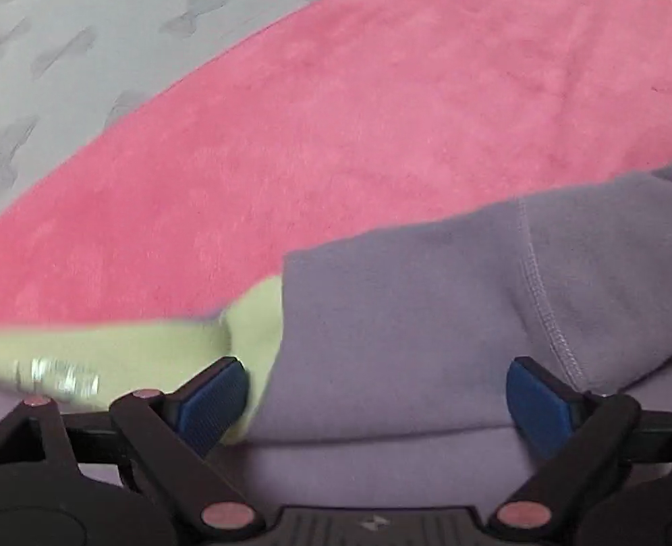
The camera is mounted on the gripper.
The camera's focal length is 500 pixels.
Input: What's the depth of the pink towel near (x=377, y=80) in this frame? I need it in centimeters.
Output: The depth is 24.5 centimeters.
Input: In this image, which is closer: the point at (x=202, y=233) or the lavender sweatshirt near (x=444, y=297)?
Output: That's the lavender sweatshirt near (x=444, y=297).
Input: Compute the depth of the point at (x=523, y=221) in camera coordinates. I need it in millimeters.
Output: I'd estimate 153 millimeters.
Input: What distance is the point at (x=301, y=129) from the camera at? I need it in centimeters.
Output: Close to 22.5 centimeters.
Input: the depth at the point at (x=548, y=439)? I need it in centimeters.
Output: Looks like 11.0 centimeters.
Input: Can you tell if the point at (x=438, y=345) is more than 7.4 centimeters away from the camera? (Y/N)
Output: Y
